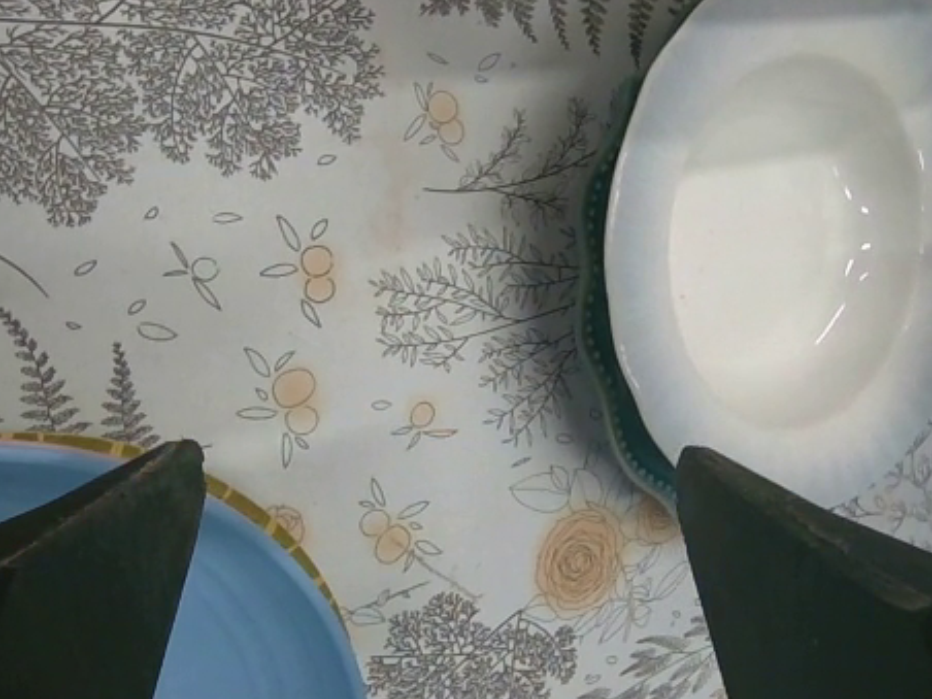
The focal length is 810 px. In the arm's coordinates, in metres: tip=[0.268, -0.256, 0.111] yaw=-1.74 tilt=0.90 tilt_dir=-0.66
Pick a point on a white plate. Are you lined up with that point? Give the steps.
White plate: pixel (799, 209)
Going straight down, the gripper lands at: (273, 398)
Offset right in the image: about 0.192 m
Offset up in the image: about 0.060 m
Image right, in the arm's axes = (cos(yaw), sin(yaw)) = (cos(-1.74), sin(-1.74)) = (-0.168, -0.986)
Image up, in the arm's axes = (-sin(yaw), cos(yaw)) = (0.986, -0.168)
Move = offset right * image right + offset up * image up = 0.192 * (-0.168, -0.986) + 0.060 * (0.986, -0.168) = (0.027, -0.199) m
Target = tip + move = (0.268, -0.256) + (0.027, -0.199) = (0.295, -0.455) m
Length of the move = sqrt(0.027^2 + (-0.199)^2) = 0.201 m
Lined up (within 0.02 m)? 0.201 >= 0.02, so no
